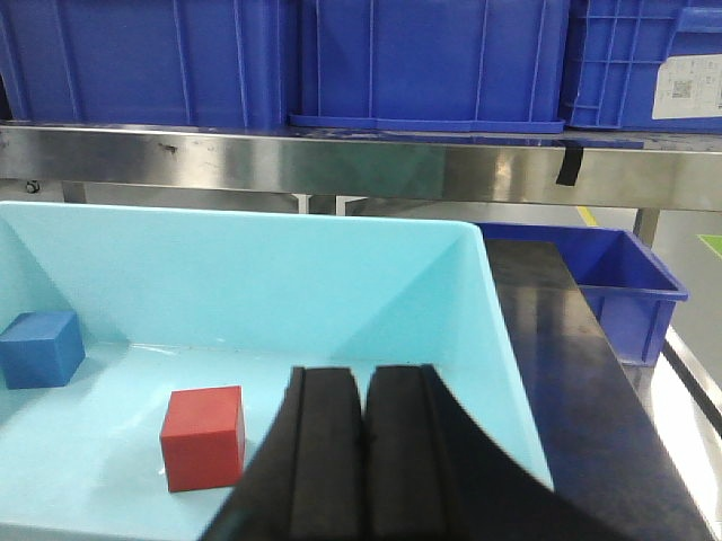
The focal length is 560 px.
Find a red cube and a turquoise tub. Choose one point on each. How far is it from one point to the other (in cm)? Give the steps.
Red cube: pixel (203, 437), depth ≈ 25.5 cm
Turquoise tub: pixel (339, 293), depth ≈ 36.0 cm
Difference across the image ≈ 8.1 cm
Depth difference = 36.0 - 25.5 = 10.5 cm
Distance = sqrt(difference across the image^2 + depth difference^2) = sqrt(8.1^2 + 10.5^2) = 13.3 cm
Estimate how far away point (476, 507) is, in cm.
7.0
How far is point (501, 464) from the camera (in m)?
0.080
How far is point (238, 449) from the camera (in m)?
0.264
